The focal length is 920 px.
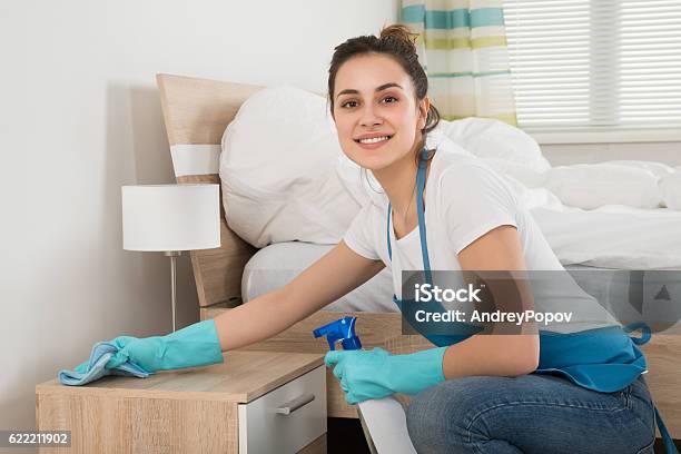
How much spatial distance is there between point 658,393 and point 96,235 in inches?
47.8

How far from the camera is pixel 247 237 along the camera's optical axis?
7.55 ft

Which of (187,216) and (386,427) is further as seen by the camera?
(187,216)

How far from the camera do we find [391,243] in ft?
5.13

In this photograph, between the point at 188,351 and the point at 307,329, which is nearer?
the point at 188,351

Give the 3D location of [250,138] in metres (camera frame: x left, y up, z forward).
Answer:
(0.21, 0.21, 2.20)

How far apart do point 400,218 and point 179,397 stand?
19.1 inches

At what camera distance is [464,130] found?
320 cm

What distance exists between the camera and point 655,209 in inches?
94.1

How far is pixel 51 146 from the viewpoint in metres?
1.86

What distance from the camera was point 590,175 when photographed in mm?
2555

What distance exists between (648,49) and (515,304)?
2.93m

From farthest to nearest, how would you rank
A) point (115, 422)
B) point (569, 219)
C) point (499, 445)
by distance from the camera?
1. point (569, 219)
2. point (115, 422)
3. point (499, 445)

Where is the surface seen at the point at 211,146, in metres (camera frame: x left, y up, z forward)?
(0.32, 0.20, 2.27)

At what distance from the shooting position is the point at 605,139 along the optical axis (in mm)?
3924

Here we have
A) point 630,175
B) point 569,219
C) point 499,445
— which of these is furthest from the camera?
point 630,175

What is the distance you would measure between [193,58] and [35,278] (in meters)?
0.83

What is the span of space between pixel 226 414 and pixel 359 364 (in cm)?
26

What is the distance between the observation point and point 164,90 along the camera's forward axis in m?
2.12

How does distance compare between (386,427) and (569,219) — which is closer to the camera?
(386,427)

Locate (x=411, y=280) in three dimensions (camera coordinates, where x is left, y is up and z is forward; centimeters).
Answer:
(-12, -9, 154)

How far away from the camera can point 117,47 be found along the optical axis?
207 centimetres

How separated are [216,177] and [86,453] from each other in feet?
2.79
